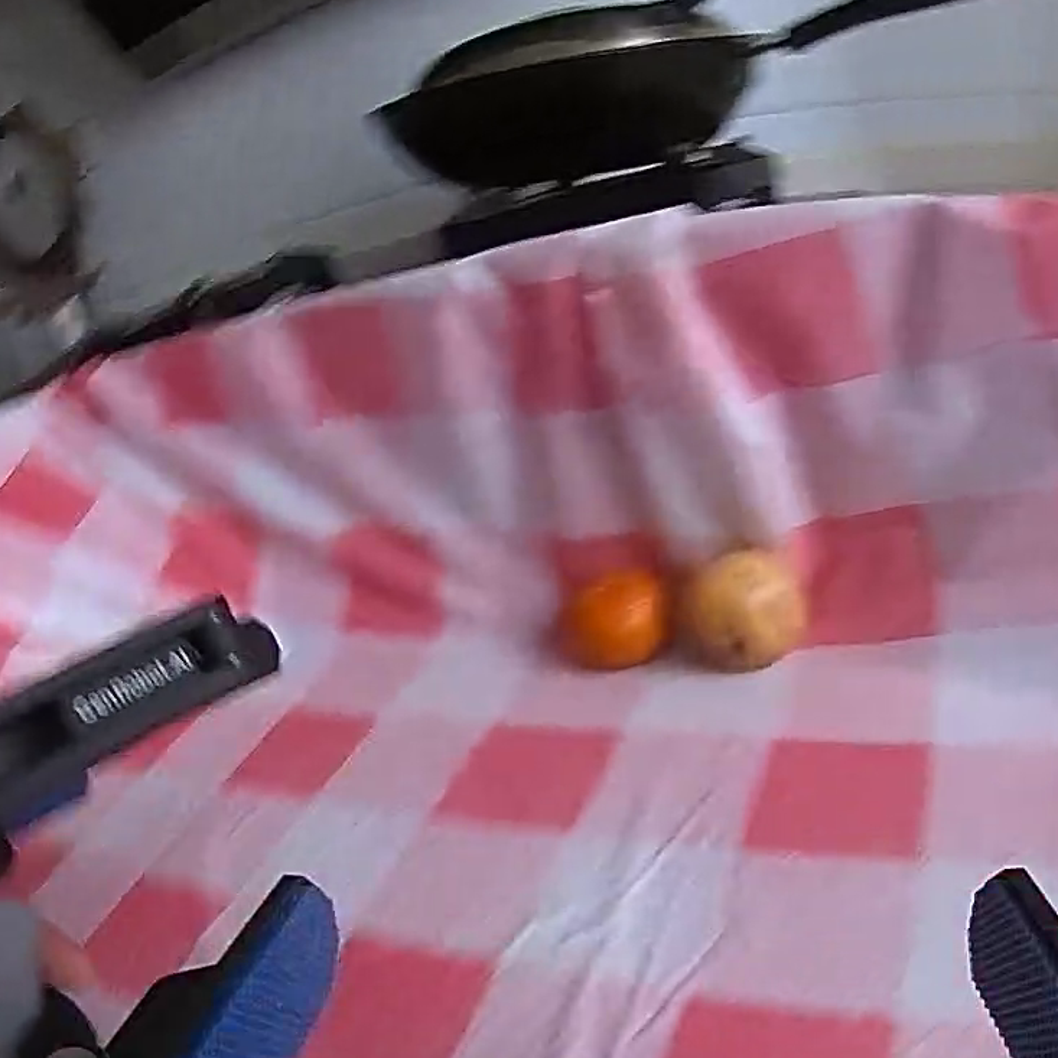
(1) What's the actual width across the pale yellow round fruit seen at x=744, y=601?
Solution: 4.8 centimeters
